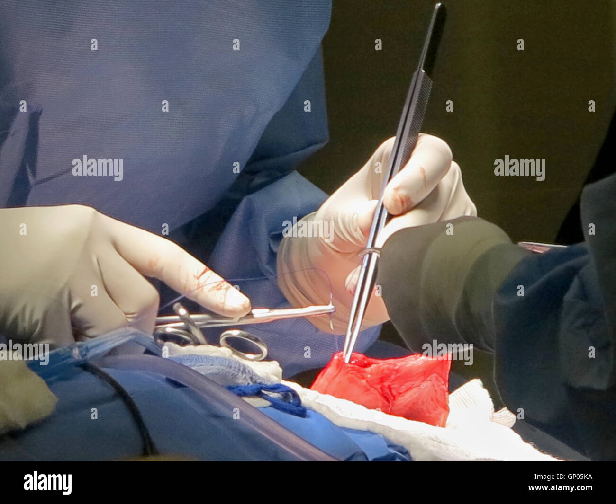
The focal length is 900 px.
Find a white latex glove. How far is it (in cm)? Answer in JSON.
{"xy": [355, 220], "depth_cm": 50.0}
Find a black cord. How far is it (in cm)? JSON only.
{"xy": [129, 404], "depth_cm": 44.3}
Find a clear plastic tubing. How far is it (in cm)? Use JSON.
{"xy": [220, 401], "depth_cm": 45.5}
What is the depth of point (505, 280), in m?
0.420
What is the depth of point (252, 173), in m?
0.540
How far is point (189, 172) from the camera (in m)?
0.528
